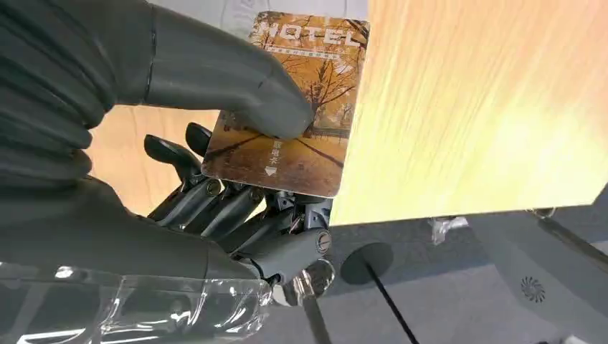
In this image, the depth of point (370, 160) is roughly 28.2cm.
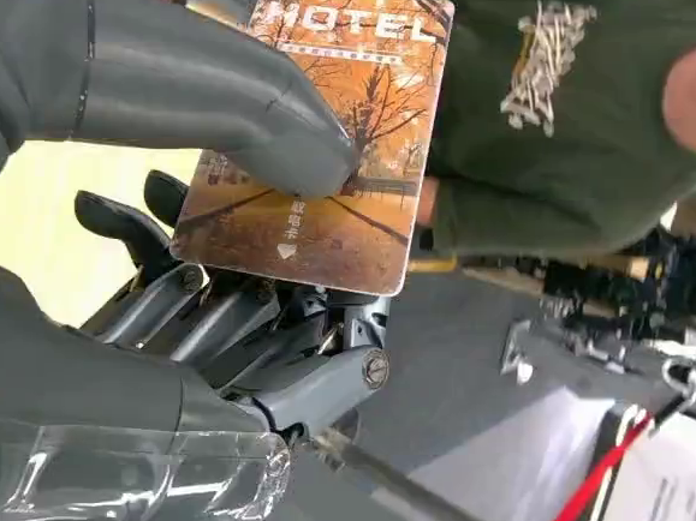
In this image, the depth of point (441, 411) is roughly 281.3cm.
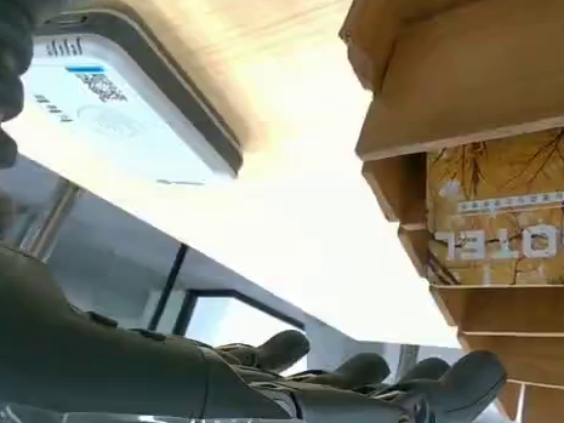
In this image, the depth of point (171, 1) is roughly 24.5cm.
